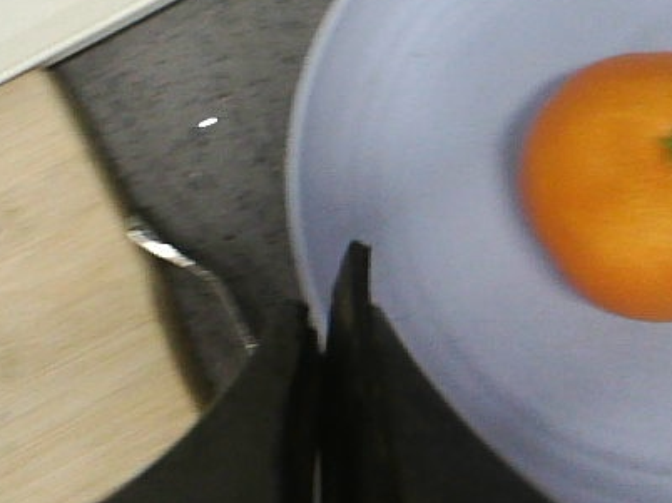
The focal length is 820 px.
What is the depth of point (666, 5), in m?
0.27
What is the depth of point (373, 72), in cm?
25.9
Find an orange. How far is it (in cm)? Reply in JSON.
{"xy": [666, 184], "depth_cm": 20.1}
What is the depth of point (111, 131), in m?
0.28
